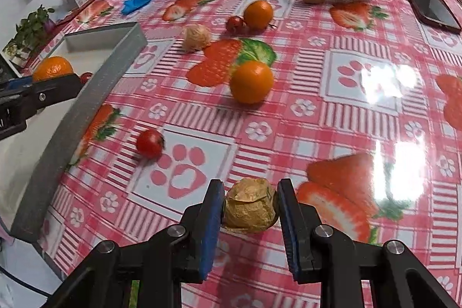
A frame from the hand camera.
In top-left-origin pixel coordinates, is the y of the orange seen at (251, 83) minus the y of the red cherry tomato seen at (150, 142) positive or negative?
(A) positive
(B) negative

B

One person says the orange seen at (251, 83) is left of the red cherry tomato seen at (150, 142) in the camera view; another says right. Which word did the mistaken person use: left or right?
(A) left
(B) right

A

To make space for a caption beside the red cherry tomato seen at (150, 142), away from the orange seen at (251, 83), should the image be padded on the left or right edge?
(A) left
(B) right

A

